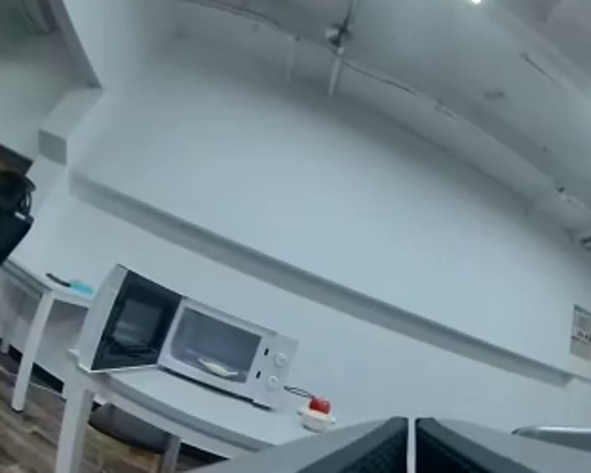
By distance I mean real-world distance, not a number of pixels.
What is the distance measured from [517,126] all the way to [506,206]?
0.784 meters

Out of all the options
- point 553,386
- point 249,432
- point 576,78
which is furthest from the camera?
point 553,386

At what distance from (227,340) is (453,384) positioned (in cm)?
184.5

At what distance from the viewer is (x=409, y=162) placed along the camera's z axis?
2383 millimetres

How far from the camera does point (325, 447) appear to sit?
0.251 feet

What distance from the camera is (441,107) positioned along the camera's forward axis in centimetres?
210.2

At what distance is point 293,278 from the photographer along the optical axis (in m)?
2.122

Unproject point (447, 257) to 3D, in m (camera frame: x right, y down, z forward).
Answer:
(1.205, 0.146, 2.082)

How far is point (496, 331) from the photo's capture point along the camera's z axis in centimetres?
186.8

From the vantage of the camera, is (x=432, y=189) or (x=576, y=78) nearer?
(x=576, y=78)

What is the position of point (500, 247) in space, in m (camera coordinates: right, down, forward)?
(1.809, 0.053, 2.129)

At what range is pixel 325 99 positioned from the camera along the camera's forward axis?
8.432 ft

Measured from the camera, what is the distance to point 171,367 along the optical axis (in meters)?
0.905

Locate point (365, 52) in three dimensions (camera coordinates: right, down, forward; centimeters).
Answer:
(49.1, -159.1, 226.6)

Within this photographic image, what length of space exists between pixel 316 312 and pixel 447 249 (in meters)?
1.175

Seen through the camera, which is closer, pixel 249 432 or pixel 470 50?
pixel 249 432

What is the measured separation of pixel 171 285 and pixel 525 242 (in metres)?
3.074

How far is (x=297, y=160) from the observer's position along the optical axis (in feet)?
7.625

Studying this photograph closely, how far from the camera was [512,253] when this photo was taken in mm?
2115

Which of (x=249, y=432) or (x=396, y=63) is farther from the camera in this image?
(x=396, y=63)

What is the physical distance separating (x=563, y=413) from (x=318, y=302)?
267.0 cm

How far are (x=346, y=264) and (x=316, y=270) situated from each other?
22.3 centimetres

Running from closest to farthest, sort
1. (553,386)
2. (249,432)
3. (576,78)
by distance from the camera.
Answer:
(249,432) → (576,78) → (553,386)
